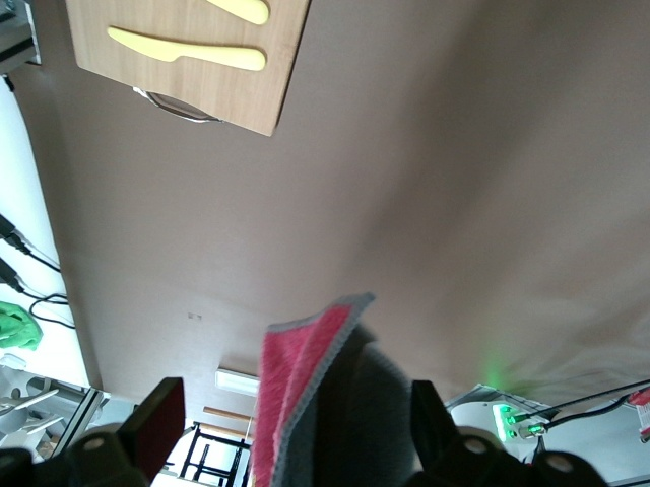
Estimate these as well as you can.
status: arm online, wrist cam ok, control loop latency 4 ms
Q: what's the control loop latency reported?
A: 4 ms
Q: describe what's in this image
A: A wrist or hand-held gripper camera looks over a grey-brown surface with a pink and grey cloth near the black jaws, a board with yellow utensils at the top, and cables and a green crumpled item at the left.
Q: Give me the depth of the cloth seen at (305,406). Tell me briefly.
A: Roughly 13.6 centimeters.
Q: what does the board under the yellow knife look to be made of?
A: light wood
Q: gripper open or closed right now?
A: open, jaws apart
